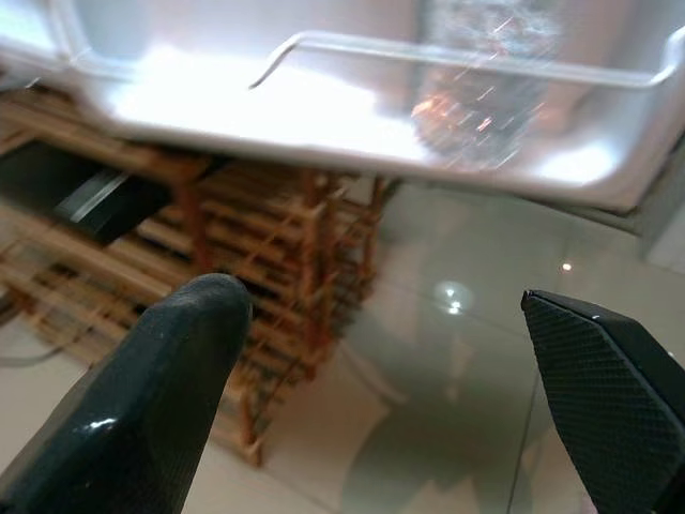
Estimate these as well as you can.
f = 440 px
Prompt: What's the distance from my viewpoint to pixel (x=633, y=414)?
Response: 67 mm

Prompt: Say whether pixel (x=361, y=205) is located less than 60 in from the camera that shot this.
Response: yes

